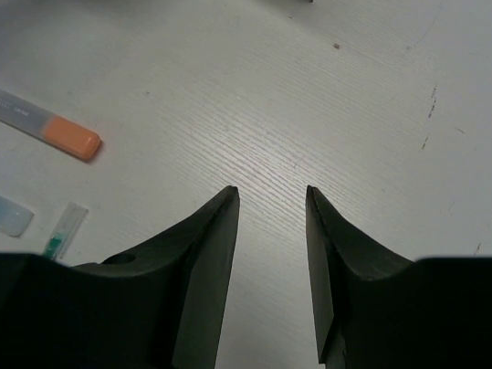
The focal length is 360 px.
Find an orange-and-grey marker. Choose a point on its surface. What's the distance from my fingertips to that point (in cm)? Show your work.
Where the fingertips would meet: pixel (271, 196), depth ~ 14.9 cm
Orange-and-grey marker: pixel (58, 131), depth ~ 29.8 cm
Ahead = object depth - fingertip depth = 29.8 - 14.9 = 14.9 cm
Right of the fingertips ~ -18.6 cm
Down from the fingertips ~ -3.7 cm
Distance = sqrt(ahead**2 + right**2 + down**2) = sqrt(14.9**2 + (-18.6)**2 + (-3.7)**2) = 24.1 cm
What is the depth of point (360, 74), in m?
0.350
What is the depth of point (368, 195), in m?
0.318
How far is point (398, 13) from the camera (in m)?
0.372
